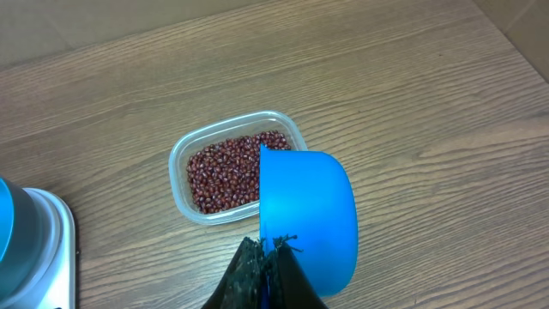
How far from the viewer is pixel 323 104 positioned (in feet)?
1.419

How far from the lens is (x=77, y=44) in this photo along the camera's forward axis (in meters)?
0.490

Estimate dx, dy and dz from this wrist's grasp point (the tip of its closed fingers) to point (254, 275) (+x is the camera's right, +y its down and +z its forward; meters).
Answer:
(-0.004, -0.005, -0.028)

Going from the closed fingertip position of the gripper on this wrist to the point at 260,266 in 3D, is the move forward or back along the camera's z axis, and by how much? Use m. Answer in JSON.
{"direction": "back", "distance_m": 0.023}

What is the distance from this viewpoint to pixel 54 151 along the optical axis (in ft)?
1.359

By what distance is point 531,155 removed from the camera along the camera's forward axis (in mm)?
387

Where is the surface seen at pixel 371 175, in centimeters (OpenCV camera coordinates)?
(13.8, 3.1, 38.4)

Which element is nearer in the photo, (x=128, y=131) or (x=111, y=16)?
(x=128, y=131)

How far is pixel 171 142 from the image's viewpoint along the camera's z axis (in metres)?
0.414

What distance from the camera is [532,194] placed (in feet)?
1.198

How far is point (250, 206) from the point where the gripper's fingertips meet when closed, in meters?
0.209

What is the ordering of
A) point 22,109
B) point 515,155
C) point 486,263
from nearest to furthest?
point 486,263, point 515,155, point 22,109

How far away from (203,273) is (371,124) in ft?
1.020

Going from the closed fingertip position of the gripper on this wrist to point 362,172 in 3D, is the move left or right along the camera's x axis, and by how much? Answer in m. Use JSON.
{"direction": "right", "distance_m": 0.126}

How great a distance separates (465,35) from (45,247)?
2.273 ft

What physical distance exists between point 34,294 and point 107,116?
251 mm

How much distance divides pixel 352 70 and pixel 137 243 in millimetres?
409

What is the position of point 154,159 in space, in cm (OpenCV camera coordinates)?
(-17.0, 0.9, 40.4)

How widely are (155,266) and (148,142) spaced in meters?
0.177

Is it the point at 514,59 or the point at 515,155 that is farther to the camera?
the point at 514,59

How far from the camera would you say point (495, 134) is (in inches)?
15.82

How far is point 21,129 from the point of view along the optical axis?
432 mm

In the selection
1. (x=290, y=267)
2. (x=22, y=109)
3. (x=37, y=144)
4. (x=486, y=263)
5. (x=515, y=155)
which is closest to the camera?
(x=290, y=267)

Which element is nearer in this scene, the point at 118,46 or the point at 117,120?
the point at 117,120

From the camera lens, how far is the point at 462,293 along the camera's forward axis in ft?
1.059

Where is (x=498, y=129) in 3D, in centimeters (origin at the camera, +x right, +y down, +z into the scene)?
(33.3, -3.5, 40.5)

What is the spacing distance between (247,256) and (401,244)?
0.328 metres
